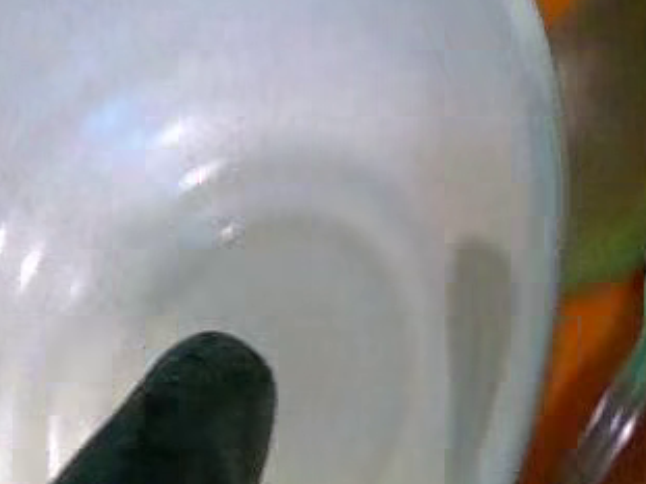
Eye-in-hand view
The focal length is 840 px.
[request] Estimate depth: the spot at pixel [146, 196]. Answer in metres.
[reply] 0.186 m
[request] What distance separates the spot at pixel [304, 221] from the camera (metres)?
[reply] 0.168 m
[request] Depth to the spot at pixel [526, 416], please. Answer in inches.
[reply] 3.5 in
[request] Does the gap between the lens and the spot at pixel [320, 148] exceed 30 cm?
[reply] No
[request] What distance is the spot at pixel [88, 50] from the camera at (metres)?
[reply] 0.183 m
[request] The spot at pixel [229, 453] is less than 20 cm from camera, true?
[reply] Yes
